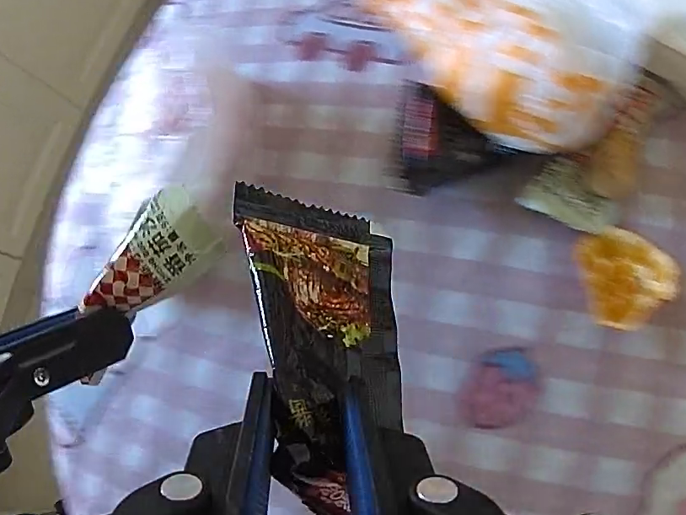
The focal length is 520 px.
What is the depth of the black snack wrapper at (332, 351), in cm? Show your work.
Real span ≈ 3.2 cm
Edges: (269, 361), (395, 343)
Span in pixels = sqrt((395 - 269)^2 + (361 - 343)^2) = 127 px
Depth = focal length * real span / span in pixels = 520 * 3.2 / 127 = 13.1 cm
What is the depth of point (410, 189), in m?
0.182
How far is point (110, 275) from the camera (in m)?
0.159
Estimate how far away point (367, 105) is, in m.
0.217
